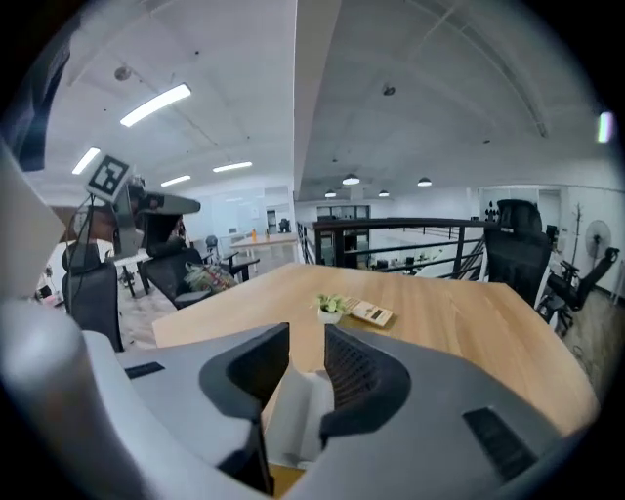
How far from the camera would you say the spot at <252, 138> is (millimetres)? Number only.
3207
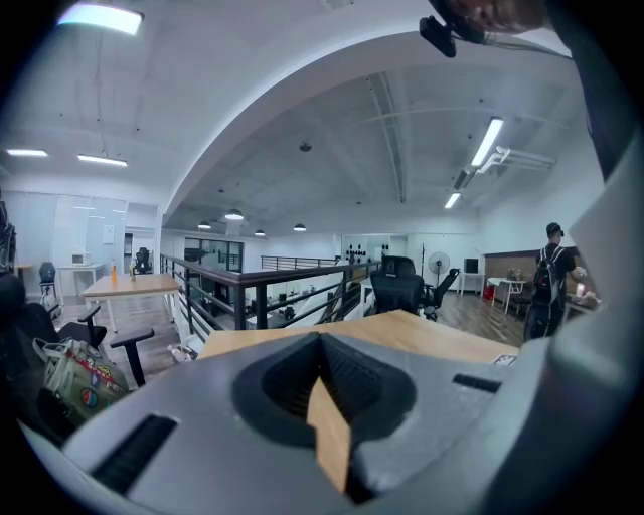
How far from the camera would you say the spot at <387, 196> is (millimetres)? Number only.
5213
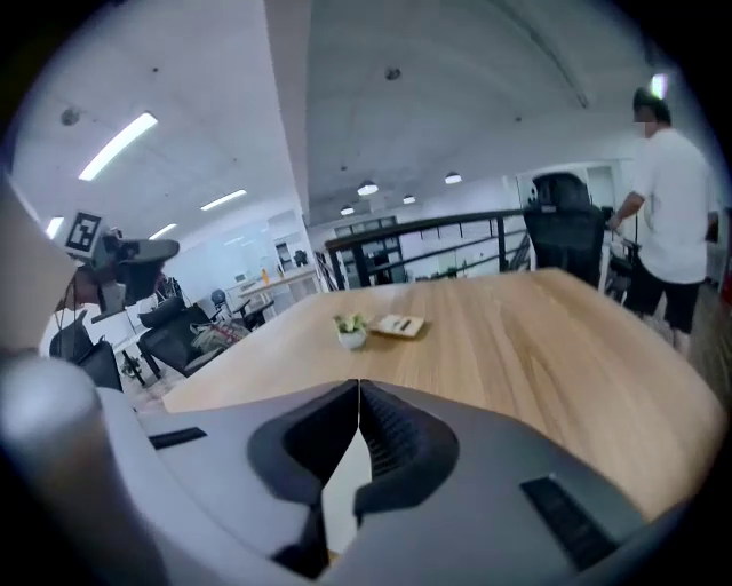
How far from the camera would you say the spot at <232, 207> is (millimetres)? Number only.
3553
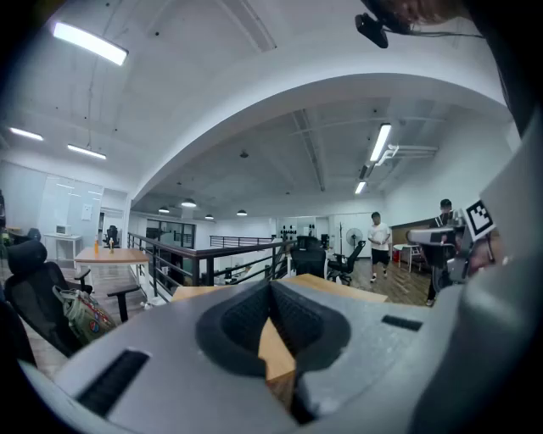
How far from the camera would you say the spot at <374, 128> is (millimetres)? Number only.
2172
